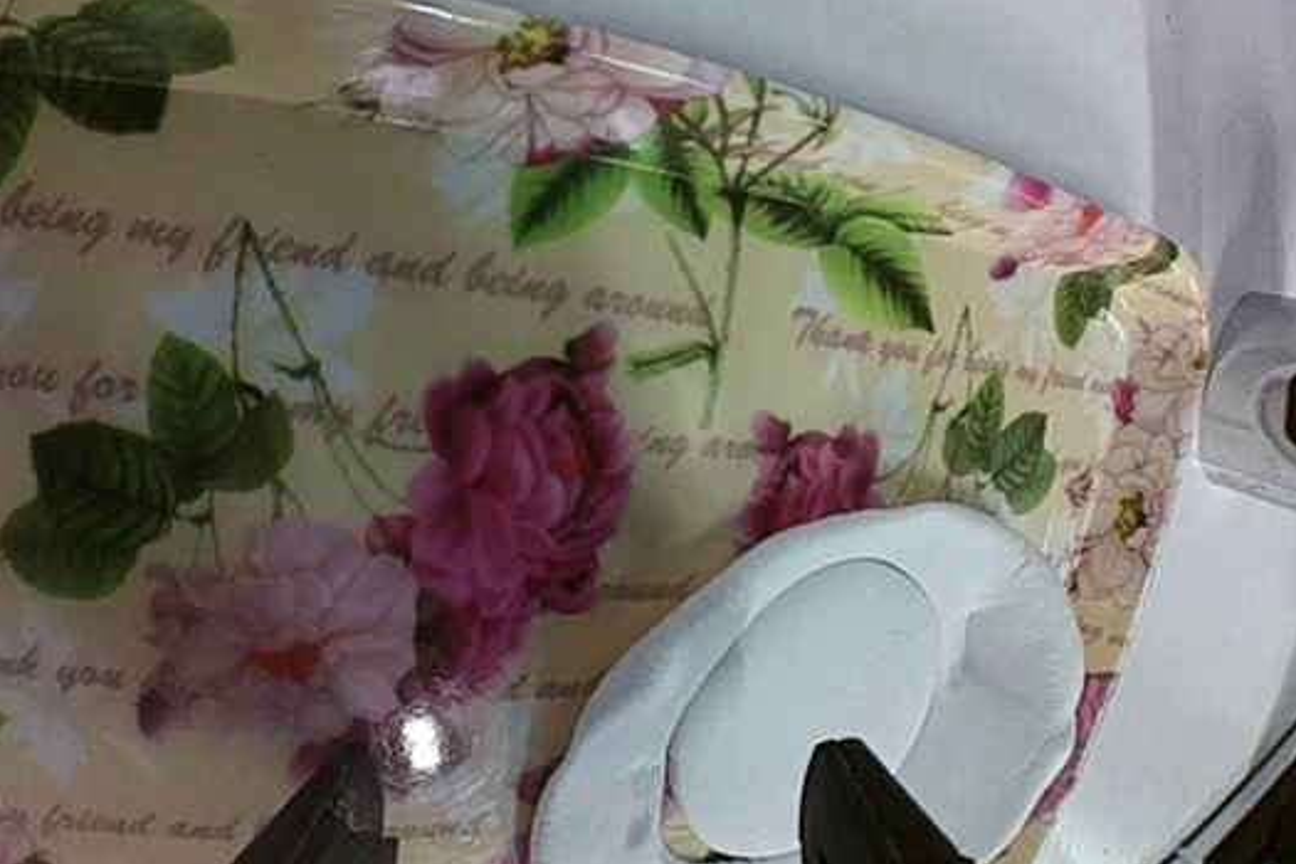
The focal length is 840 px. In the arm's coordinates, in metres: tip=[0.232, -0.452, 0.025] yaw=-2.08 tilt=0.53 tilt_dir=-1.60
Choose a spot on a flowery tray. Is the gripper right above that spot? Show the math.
Flowery tray: at (329, 346)
Where the gripper would land: (571, 733)
Gap right in the image ≈ -0.025 m
Gap up in the image ≈ 0.053 m
Image right, in the arm's axes = (cos(yaw), sin(yaw)) = (cos(-2.08), sin(-2.08)) = (-0.487, -0.873)
Image up, in the arm's axes = (-sin(yaw), cos(yaw)) = (0.873, -0.487)
Move = gap right * image right + gap up * image up = -0.025 * (-0.487, -0.873) + 0.053 * (0.873, -0.487) = (0.058, -0.004) m
Goal = tip + move = (0.232, -0.452) + (0.058, -0.004) = (0.290, -0.456) m
Length of the move = sqrt(0.058^2 + (-0.004)^2) = 0.058 m
Lined up (within 0.02 m)? 0.058 >= 0.02, so no
